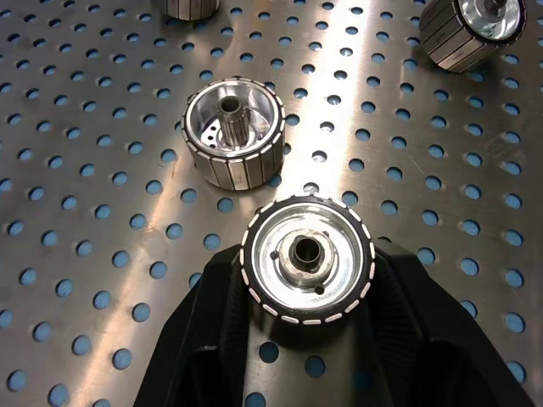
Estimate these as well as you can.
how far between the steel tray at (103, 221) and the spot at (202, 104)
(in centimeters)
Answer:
Approximately 5.8 cm
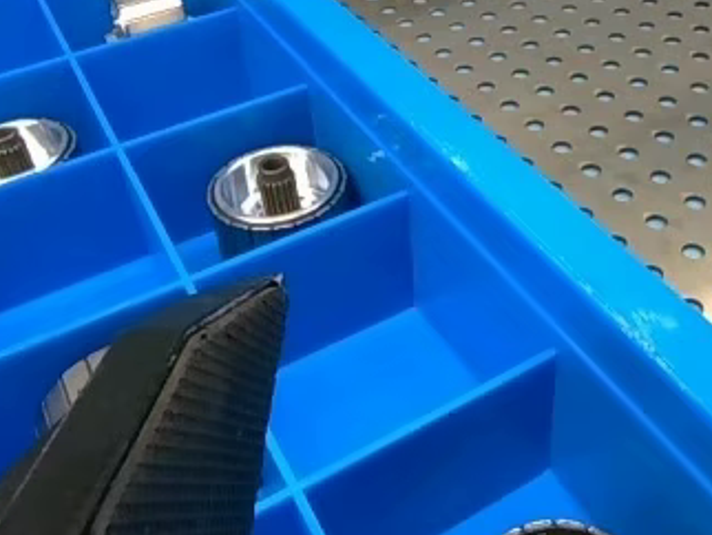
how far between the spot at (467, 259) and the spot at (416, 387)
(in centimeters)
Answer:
Approximately 3.6 cm
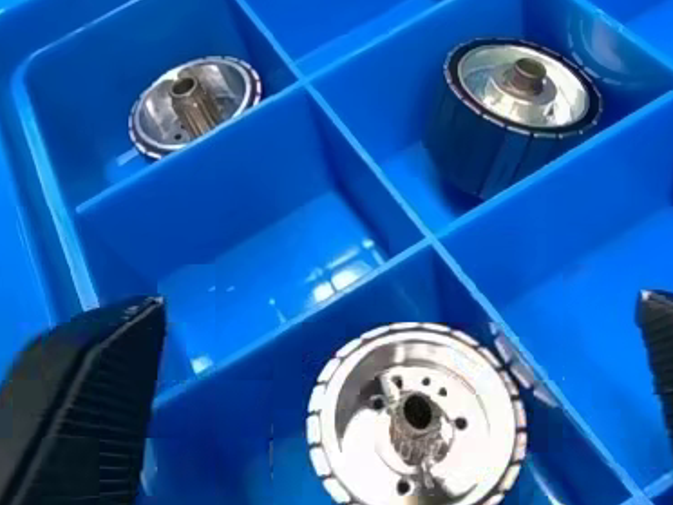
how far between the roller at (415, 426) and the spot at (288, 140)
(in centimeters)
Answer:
Approximately 7.2 cm
